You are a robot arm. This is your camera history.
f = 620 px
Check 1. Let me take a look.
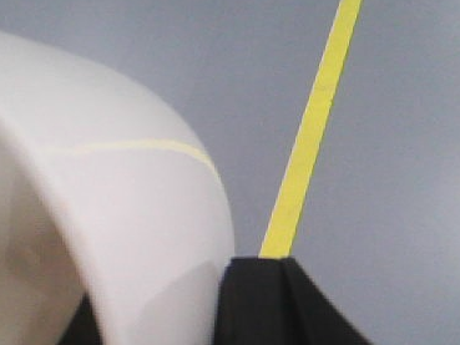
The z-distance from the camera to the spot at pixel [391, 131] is 1.36 m.
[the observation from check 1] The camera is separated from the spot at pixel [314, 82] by 1.46 m.
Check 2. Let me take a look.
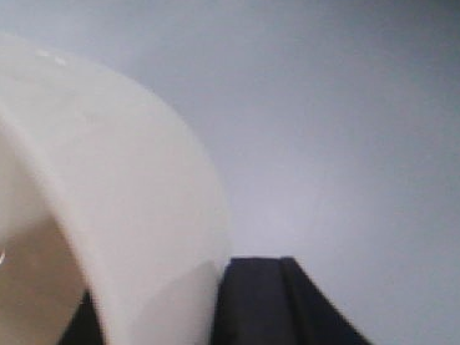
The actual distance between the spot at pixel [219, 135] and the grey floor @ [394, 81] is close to 0.41 m.
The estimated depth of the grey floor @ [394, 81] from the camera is 1.39 m.
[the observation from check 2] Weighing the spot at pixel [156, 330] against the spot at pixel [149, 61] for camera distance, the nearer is the spot at pixel [156, 330].
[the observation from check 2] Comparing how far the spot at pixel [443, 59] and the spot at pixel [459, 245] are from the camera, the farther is the spot at pixel [443, 59].
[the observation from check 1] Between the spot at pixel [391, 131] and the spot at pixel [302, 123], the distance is 0.19 m.
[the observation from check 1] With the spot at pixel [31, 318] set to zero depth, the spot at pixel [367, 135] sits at 1.20 m.
